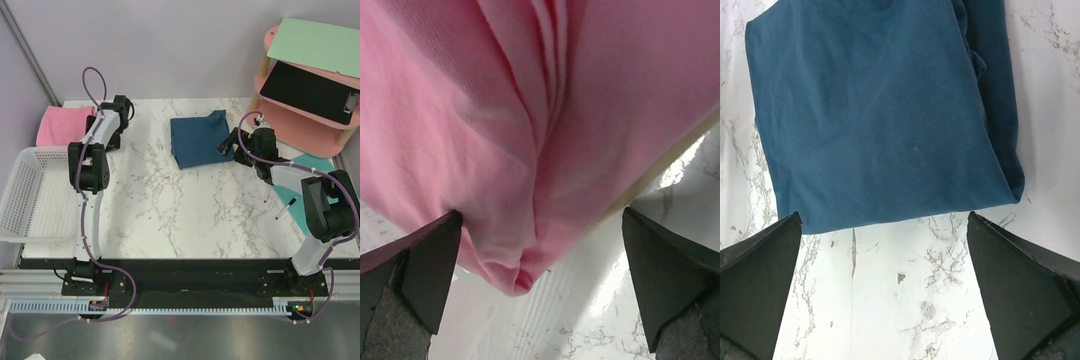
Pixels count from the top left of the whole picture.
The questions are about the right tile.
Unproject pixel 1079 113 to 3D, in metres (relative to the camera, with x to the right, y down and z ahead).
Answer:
(0.103, -0.038, 0.173)

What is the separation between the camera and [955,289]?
21.1 cm

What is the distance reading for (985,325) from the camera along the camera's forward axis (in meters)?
0.20

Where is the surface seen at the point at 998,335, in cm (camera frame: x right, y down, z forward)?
(3.7, 5.8, 11.1)

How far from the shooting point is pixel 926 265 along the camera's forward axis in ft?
0.74

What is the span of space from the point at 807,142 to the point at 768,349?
177mm

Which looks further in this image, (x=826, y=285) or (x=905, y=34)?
(x=826, y=285)

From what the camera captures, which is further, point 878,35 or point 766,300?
point 878,35

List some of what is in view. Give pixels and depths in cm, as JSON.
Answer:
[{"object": "dark teal-blue t-shirt", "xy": [881, 112], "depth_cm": 19.4}]

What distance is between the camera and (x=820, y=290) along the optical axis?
0.969 feet

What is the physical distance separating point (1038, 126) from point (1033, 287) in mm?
128

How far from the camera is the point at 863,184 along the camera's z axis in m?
0.21

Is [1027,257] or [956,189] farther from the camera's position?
[956,189]

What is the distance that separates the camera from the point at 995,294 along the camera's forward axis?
0.372 ft

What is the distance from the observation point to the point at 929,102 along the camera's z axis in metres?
0.18

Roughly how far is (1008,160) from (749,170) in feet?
1.11

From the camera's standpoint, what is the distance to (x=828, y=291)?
0.29 metres

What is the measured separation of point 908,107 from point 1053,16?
0.10 meters
